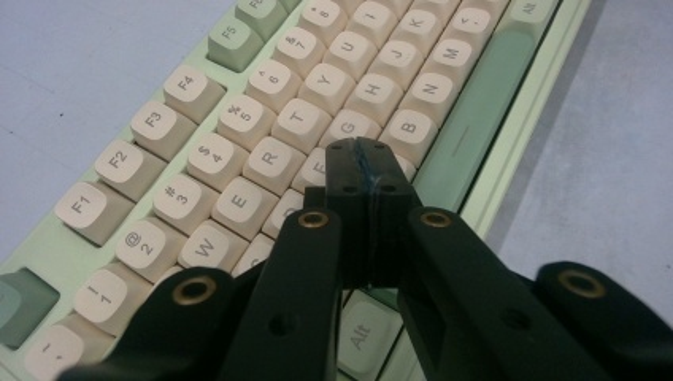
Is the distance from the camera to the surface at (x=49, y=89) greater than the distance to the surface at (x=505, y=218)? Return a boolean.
true
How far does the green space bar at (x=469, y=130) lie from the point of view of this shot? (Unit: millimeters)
120 millimetres
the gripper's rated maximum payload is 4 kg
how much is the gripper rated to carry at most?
4 kg
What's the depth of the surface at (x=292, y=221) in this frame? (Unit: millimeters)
78 millimetres
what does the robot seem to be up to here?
reaching toward or pressing something below it
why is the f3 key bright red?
it's not red, it's cream
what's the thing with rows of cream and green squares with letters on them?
a computer keyboard
